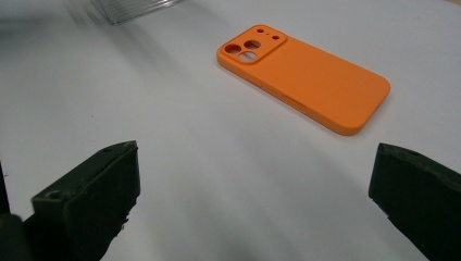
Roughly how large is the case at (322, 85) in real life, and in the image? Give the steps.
Physical size ≈ 14.6 cm
Endpoints: (231, 40), (373, 111)
Size in pixels = √((373 - 231)² + (111 - 40)²) = 159 px
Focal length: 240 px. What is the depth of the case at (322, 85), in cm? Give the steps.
Distance = focal length · physical size / size in pixels = 240 · 14.6 / 159 = 22.0 cm
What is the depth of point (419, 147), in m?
0.173
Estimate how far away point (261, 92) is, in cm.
21.6
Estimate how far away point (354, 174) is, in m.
0.163
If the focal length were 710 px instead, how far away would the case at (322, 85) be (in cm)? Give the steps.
Distance = focal length · physical size / size in pixels = 710 · 14.6 / 159 = 65.2 cm
